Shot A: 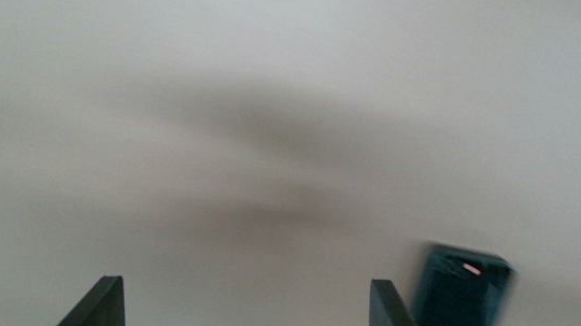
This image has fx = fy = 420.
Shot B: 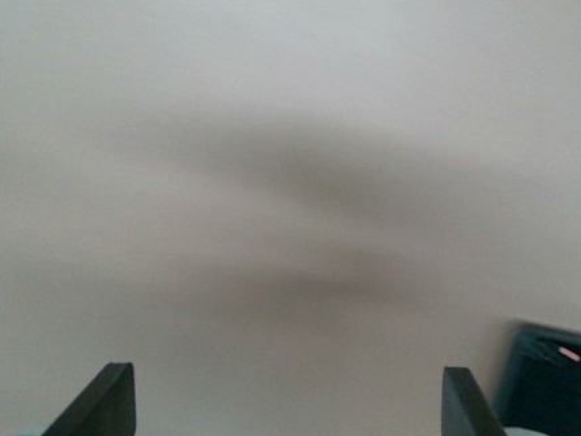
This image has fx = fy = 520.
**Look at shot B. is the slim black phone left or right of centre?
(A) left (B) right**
(B)

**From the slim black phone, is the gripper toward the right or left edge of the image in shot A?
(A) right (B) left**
(B)

